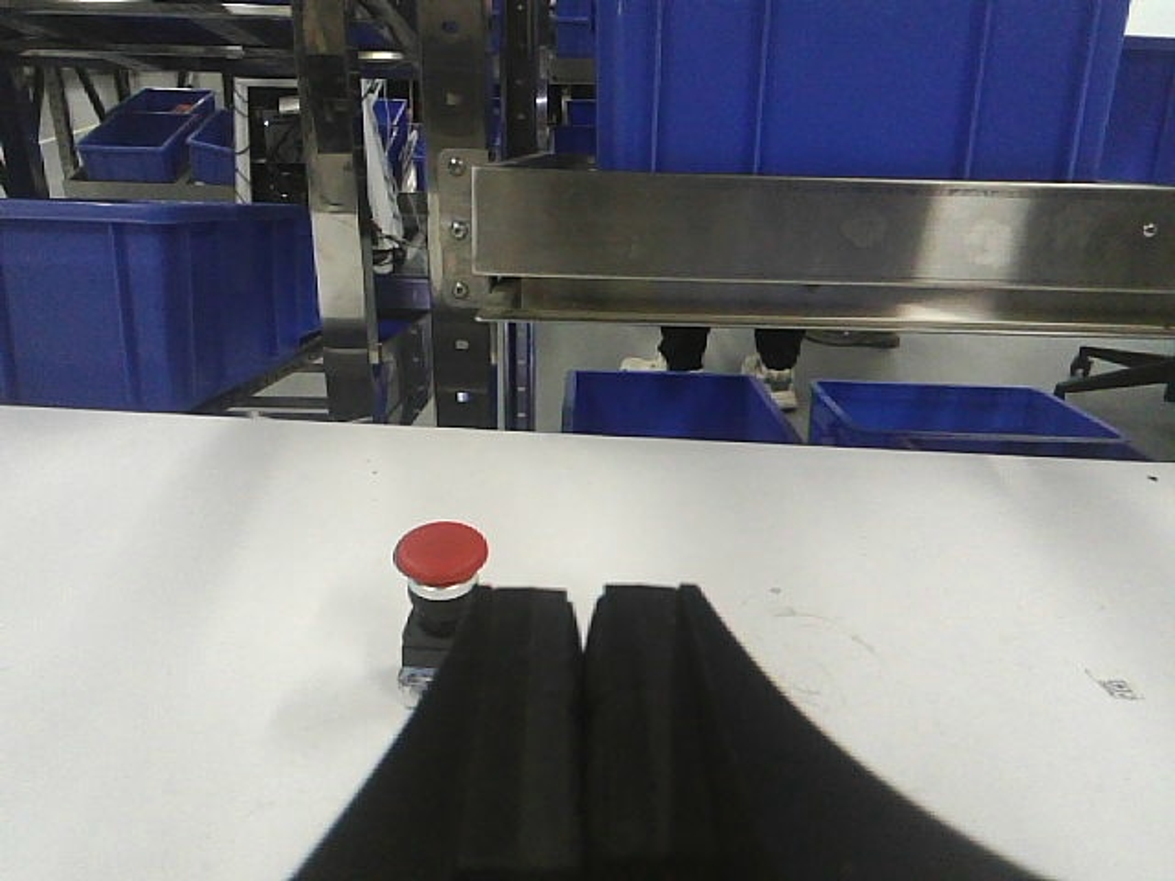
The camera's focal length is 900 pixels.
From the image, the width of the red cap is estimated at 3.7 cm.
